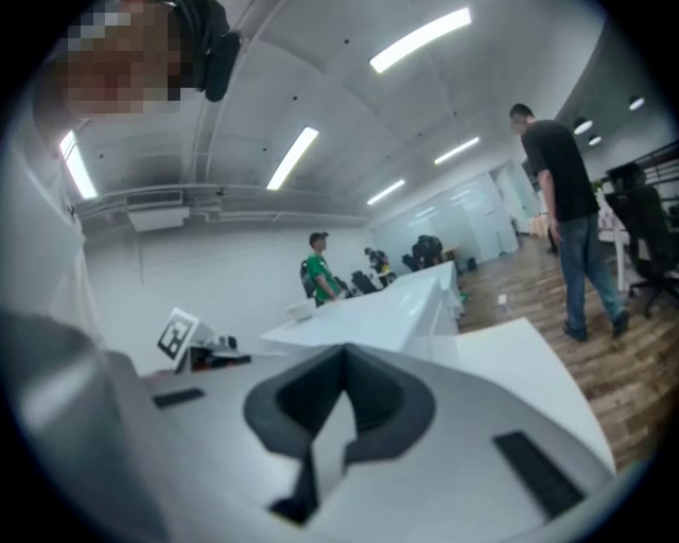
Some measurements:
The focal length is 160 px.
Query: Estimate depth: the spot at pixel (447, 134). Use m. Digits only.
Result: 3.11
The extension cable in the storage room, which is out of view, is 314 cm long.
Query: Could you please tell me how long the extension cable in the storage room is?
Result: 314 cm
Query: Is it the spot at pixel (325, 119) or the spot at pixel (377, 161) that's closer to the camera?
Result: spot at pixel (325, 119)
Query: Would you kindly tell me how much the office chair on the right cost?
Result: I can't tell from the photo
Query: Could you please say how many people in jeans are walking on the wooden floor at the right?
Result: One
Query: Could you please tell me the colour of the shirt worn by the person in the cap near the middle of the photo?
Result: Green
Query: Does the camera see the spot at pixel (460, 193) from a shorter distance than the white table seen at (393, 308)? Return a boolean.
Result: false
